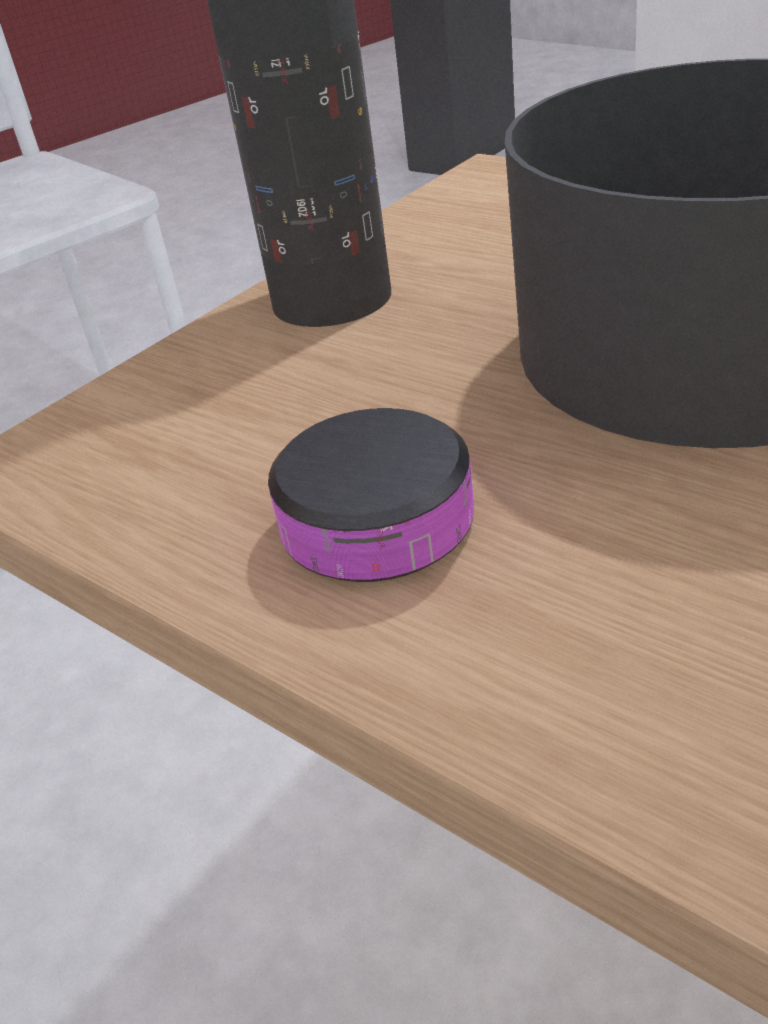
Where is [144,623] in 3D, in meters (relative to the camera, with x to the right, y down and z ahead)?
(-0.099, 0.046, 0.402)

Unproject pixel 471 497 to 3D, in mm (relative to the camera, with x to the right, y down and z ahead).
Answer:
(37, -6, 406)

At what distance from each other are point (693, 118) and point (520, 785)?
39.8 cm

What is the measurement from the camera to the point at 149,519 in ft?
1.474

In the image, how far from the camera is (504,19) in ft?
8.500

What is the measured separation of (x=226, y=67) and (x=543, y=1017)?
81.4 cm

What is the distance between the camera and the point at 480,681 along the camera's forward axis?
0.346 m

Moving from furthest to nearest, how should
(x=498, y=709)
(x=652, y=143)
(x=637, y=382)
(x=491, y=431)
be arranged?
(x=652, y=143)
(x=491, y=431)
(x=637, y=382)
(x=498, y=709)

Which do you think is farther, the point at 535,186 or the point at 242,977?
the point at 242,977

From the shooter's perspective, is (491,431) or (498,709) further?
(491,431)

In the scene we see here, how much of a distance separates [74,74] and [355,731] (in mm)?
3522

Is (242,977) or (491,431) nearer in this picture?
(491,431)

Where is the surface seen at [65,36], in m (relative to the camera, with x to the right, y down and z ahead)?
(-1.063, -1.588, 3.244)

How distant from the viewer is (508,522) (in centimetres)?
41.5

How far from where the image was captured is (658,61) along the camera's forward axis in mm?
968

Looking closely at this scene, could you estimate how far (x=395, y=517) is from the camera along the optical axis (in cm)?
37.4

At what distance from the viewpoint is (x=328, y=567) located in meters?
0.391

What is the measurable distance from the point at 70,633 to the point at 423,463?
1.093 meters

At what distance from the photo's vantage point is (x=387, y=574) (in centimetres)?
38.8

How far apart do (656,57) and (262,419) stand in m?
0.698

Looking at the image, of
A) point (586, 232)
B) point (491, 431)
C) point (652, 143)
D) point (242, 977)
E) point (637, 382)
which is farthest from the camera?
point (242, 977)

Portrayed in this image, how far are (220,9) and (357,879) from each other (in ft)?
2.701

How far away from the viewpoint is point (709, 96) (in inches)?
20.69
